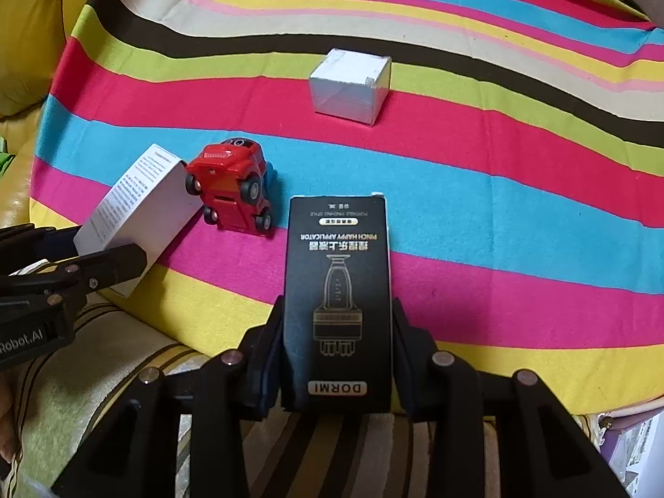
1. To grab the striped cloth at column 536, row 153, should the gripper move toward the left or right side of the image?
Right
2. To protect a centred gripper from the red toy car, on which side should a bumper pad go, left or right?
Left
